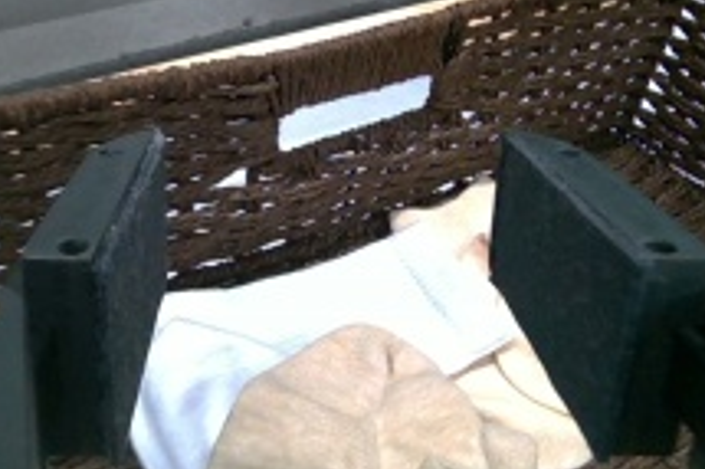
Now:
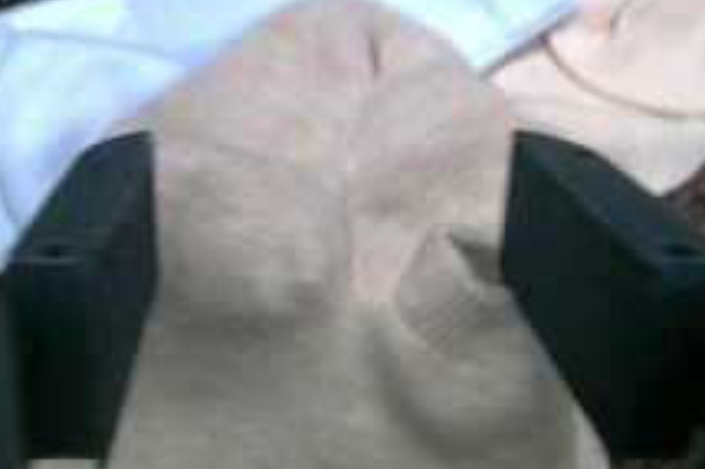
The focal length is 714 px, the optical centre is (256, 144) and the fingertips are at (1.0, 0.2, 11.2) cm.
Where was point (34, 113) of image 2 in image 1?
[179, 370]
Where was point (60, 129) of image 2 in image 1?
[194, 382]
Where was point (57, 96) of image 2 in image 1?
[193, 362]
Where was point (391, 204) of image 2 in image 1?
[402, 444]
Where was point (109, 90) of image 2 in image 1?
[224, 361]
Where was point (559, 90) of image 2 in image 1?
[502, 391]
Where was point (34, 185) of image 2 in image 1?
[177, 416]
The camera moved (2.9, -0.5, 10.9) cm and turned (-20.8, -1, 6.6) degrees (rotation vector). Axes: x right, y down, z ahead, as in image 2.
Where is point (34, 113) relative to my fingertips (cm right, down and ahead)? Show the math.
In image 1: (179, 370)
Lens distortion: small
Without the rotation = (179, 370) rotated by (20.8, 1, -6.6) degrees = (206, 110)
Disparity in x = 206 - 34 = 172 px
Pixels from centre = 206 - 256 = -50 px
Depth = (focal length * move right - pixels from centre * move ahead) / disparity = (714 * 2.9 - (-50) * 10.9) / 172 = (2070.6 - (-545)) / 172 = 2615.6 / 172 = 15.2 cm
Right of the camera = (x - centre x) * depth / focal length = (34 - 256) * 15.2 / 714 = -4.7 cm
Down from the camera = (y - centre y) * depth / focal length = (113 - 144) * 15.2 / 714 = -0.7 cm
From the fingertips = (right, down, depth) - fingertips = (-4.7, -0.7, 15.2) - (1.0, 0.2, 11.2) = (-5.7, -0.9, 4.0) cm
Between the fingers? no
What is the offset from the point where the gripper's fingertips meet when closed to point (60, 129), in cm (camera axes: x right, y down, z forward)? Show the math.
In image 1: (194, 382)
Lens distortion: small
Without the rotation = (194, 382) rotated by (20.8, 1, -6.6) degrees = (221, 119)
Disparity in x = 221 - 60 = 161 px
Pixels from centre = 221 - 256 = -35 px
Depth = (focal length * move right - pixels from centre * move ahead) / disparity = (714 * 2.9 - (-35) * 10.9) / 161 = (2070.6 - (-381.5)) / 161 = 2452.1 / 161 = 15.2 cm
Right of the camera = (x - centre x) * depth / focal length = (60 - 256) * 15.2 / 714 = -4.2 cm
Down from the camera = (y - centre y) * depth / focal length = (129 - 144) * 15.2 / 714 = -0.3 cm
From the fingertips = (right, down, depth) - fingertips = (-4.2, -0.3, 15.2) - (1.0, 0.2, 11.2) = (-5.2, -0.5, 4.0) cm
Between the fingers? no
